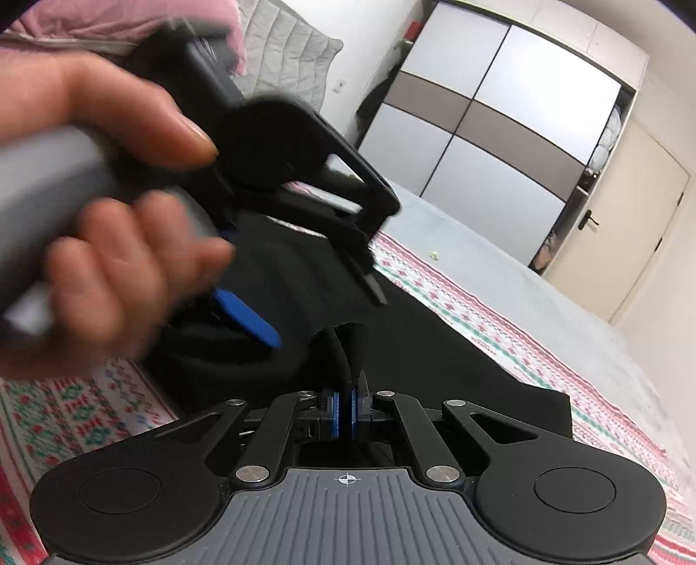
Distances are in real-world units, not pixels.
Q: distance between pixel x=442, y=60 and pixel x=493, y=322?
82.2 inches
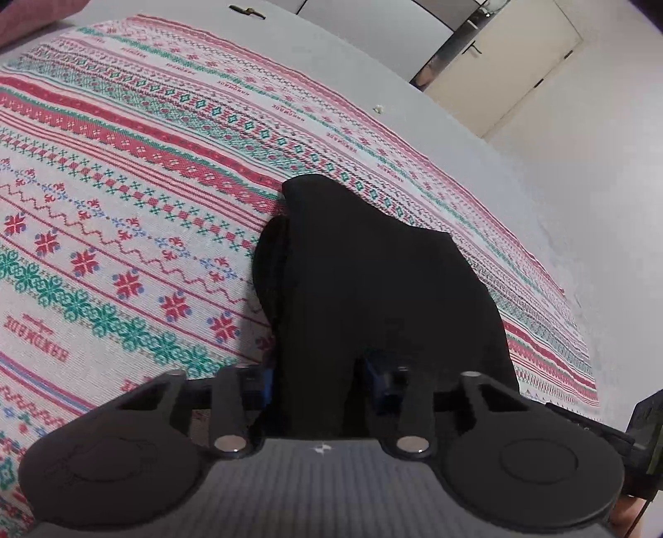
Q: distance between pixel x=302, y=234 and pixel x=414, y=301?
3.6 inches
